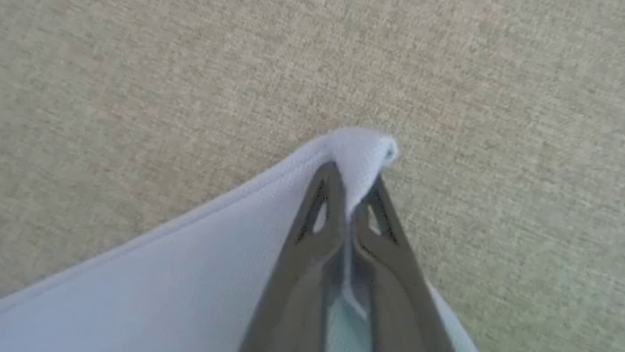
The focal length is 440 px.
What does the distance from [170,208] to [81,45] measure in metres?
0.05

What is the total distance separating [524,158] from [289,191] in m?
0.06

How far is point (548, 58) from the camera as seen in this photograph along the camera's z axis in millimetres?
107

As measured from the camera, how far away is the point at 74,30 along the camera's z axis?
117 millimetres

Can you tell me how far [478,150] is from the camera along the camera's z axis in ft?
0.35

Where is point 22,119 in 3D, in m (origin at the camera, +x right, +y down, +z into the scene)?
(-0.076, -0.015, 0.116)

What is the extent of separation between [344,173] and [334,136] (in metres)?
0.01

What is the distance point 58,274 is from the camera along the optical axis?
4.46 inches

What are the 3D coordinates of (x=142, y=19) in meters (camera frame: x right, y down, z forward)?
(-0.045, -0.042, 0.116)

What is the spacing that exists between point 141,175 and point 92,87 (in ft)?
0.09

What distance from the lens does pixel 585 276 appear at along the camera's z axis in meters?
0.10

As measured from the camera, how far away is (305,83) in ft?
0.36

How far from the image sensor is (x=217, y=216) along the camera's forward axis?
4.14 inches

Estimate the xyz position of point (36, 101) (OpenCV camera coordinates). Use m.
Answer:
(-0.072, -0.019, 0.116)

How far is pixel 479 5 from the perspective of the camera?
109 mm

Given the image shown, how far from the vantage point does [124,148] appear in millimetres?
113

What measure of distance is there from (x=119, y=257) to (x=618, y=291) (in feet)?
0.39

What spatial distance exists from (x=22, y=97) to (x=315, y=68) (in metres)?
0.08
